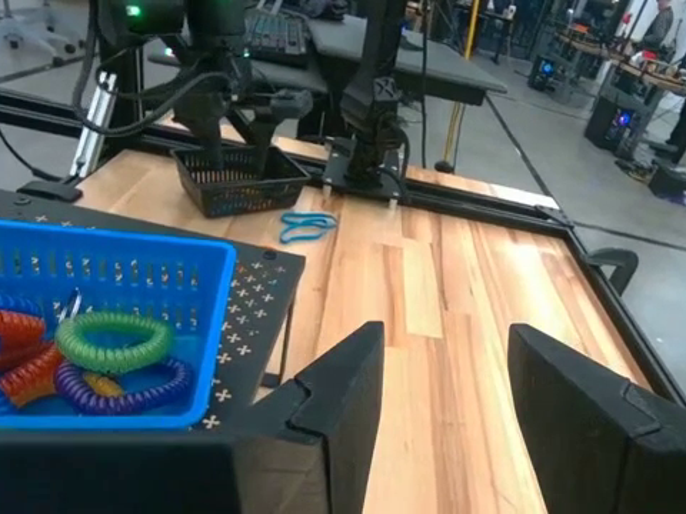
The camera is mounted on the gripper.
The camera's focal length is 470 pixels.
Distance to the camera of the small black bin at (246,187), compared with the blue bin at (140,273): farther.
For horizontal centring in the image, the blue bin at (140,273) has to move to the right.
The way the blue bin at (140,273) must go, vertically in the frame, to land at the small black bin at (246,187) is up.
